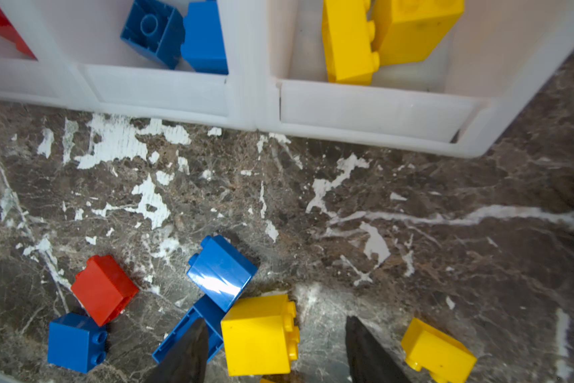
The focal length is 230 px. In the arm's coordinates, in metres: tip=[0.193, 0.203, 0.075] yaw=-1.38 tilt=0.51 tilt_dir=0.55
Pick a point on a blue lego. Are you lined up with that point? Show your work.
Blue lego: at (77, 337)
Spot straight below the gripper: (291, 277)
Gap right in the image ≈ -0.167 m
Gap up in the image ≈ -0.048 m
Image right, in the arm's axes = (cos(yaw), sin(yaw)) = (cos(-1.38), sin(-1.38)) = (0.190, -0.982)
Image up, in the arm's axes = (-sin(yaw), cos(yaw)) = (0.982, 0.190)
Move = gap right × image right + gap up × image up = -0.167 × (0.190, -0.982) + (-0.048) × (0.982, 0.190) = (-0.079, 0.155) m
Goal = tip + move = (0.193, 0.203) + (-0.079, 0.155) = (0.114, 0.358) m
Distance to move = √((-0.079)² + 0.155²) = 0.174 m
Lined up (within 0.02 m)? 0.174 ≥ 0.02, so no
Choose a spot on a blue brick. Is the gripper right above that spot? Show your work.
Blue brick: at (222, 271)
Spot straight below the gripper: (291, 277)
Gap right in the image ≈ -0.046 m
Gap up in the image ≈ 0.006 m
Image right, in the arm's axes = (cos(yaw), sin(yaw)) = (cos(-1.38), sin(-1.38)) = (0.190, -0.982)
Image up, in the arm's axes = (-sin(yaw), cos(yaw)) = (0.982, 0.190)
Move = gap right × image right + gap up × image up = -0.046 × (0.190, -0.982) + 0.006 × (0.982, 0.190) = (-0.003, 0.046) m
Goal = tip + move = (0.193, 0.203) + (-0.003, 0.046) = (0.190, 0.249) m
Distance to move = √((-0.003)² + 0.046²) = 0.046 m
Lined up (within 0.02 m)? 0.046 ≥ 0.02, so no
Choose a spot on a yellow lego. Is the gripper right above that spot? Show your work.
Yellow lego: at (260, 331)
Spot straight below the gripper: (291, 277)
Gap right in the image ≈ -0.015 m
Gap up in the image ≈ -0.021 m
Image right, in the arm's axes = (cos(yaw), sin(yaw)) = (cos(-1.38), sin(-1.38)) = (0.190, -0.982)
Image up, in the arm's axes = (-sin(yaw), cos(yaw)) = (0.982, 0.190)
Move = gap right × image right + gap up × image up = -0.015 × (0.190, -0.982) + (-0.021) × (0.982, 0.190) = (-0.023, 0.011) m
Goal = tip + move = (0.193, 0.203) + (-0.023, 0.011) = (0.170, 0.214) m
Distance to move = √((-0.023)² + 0.011²) = 0.025 m
Lined up (within 0.02 m)? 0.025 ≥ 0.02, so no
